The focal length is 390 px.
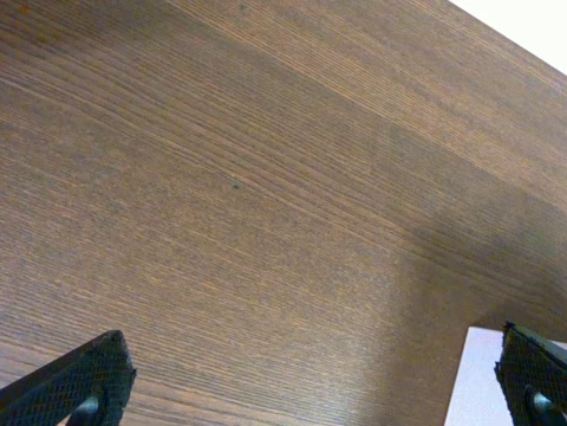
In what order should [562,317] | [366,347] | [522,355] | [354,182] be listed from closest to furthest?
[522,355], [366,347], [354,182], [562,317]

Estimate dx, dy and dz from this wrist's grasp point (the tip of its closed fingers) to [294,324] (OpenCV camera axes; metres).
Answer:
(0.001, 0.047, 0.183)

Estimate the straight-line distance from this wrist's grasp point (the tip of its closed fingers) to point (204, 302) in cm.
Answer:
18.5

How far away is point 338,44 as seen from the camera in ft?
1.072

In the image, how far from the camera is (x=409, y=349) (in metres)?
0.293

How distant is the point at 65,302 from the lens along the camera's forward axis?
0.821ft

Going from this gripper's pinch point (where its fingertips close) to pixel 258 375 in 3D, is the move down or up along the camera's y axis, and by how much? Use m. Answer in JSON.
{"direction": "down", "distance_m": 0.078}

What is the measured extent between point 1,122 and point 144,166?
8.9 centimetres

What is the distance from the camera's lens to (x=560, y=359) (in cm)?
7.0

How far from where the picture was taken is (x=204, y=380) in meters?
0.259

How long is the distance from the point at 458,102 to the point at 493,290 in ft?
0.573

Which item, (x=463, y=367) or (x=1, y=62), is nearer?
(x=1, y=62)

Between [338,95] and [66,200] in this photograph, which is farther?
[338,95]

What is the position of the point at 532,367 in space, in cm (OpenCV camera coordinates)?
(5.3, 3.3, 7.7)

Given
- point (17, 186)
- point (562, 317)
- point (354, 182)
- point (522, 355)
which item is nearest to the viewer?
point (522, 355)

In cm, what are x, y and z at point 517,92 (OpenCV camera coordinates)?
(23.7, -12.1, 36.5)

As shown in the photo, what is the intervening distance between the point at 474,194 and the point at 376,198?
0.099 m

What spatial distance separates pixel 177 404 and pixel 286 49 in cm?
27.4

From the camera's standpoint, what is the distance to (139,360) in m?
0.253

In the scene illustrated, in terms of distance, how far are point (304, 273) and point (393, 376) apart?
106mm

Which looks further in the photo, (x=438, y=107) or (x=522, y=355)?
(x=438, y=107)

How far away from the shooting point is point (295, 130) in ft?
0.999

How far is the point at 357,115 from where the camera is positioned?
1.046ft

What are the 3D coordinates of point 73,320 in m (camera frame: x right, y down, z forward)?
(-0.129, 0.066, 0.249)

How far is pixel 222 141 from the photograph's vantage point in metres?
0.290

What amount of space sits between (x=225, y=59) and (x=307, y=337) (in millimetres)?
219

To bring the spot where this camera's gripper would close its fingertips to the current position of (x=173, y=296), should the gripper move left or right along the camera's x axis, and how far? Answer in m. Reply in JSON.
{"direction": "left", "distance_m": 0.081}
